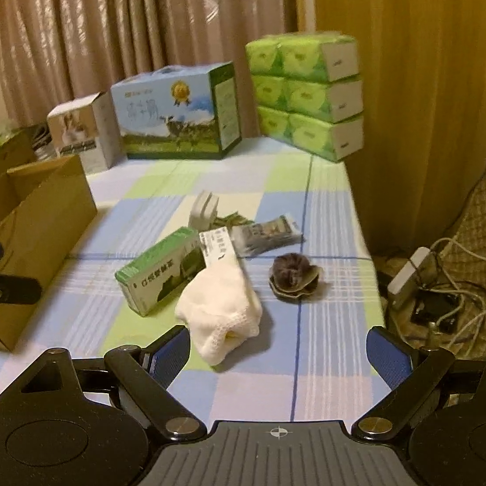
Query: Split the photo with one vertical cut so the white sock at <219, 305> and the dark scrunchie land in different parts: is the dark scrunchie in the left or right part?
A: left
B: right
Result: B
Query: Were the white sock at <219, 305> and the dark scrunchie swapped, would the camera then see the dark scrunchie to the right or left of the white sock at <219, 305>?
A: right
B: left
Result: B
